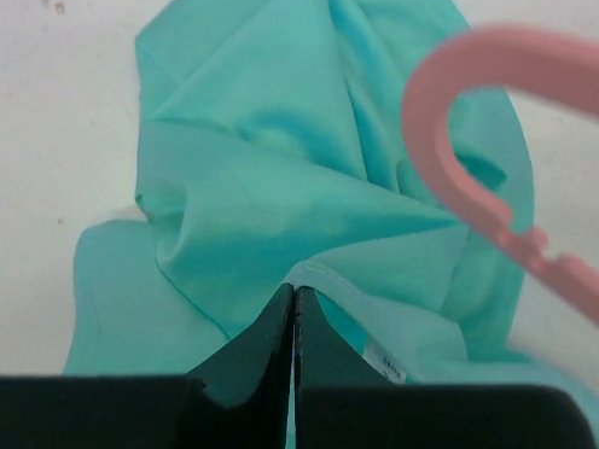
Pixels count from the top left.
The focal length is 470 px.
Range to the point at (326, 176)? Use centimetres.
24.5 centimetres
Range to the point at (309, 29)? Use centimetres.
25.1 centimetres
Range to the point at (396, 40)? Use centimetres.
28.7 centimetres
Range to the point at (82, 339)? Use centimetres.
29.0 centimetres
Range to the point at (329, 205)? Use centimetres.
24.1 centimetres
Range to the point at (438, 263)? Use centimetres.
24.4 centimetres
